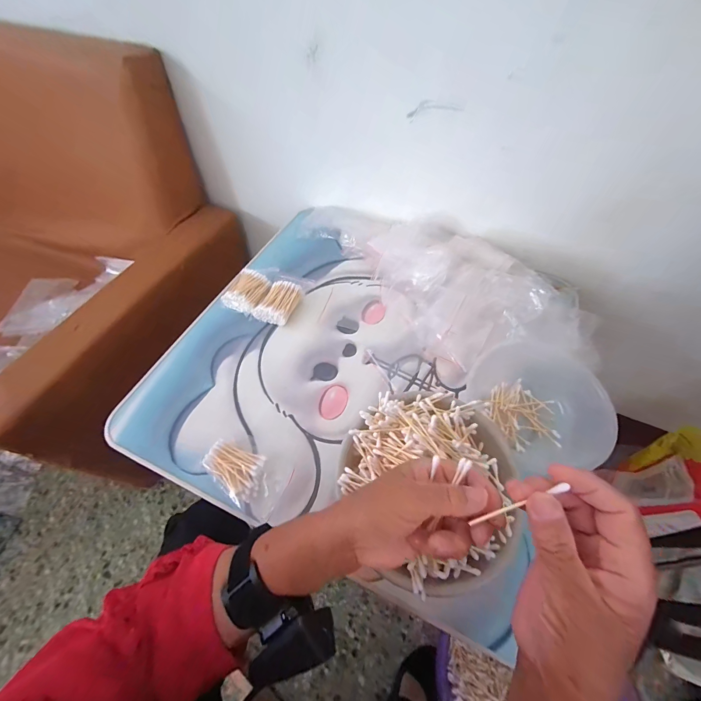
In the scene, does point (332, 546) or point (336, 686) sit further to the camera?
point (336, 686)

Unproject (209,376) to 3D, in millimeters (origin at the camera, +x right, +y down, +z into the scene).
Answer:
(-210, 38, 462)

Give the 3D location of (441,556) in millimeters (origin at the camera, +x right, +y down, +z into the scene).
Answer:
(62, 141, 213)

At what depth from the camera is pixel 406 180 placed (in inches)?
34.25

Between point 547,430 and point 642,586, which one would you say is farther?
point 547,430

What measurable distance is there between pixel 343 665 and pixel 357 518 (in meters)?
0.71

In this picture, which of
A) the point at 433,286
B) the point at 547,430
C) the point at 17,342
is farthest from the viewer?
the point at 17,342

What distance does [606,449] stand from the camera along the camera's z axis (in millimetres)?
351

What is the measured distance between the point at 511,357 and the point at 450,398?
15.2cm

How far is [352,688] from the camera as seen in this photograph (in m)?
0.64

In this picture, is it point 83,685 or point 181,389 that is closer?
point 83,685

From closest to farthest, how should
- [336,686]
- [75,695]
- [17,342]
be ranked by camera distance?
[75,695], [336,686], [17,342]

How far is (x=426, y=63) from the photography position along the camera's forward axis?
0.71m

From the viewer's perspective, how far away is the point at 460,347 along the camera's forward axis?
46.1 centimetres

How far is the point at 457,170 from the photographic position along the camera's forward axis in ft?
2.76

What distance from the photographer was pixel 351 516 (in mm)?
224

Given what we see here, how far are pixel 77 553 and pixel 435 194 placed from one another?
1.31m

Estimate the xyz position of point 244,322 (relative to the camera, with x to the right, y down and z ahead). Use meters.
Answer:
(-0.171, -0.045, 0.501)

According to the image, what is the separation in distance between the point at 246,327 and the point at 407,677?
2.534 feet

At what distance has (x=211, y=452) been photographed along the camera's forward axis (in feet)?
1.26

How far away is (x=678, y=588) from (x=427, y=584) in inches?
33.87

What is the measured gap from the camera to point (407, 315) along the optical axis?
0.50m

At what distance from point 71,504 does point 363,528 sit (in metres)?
0.98
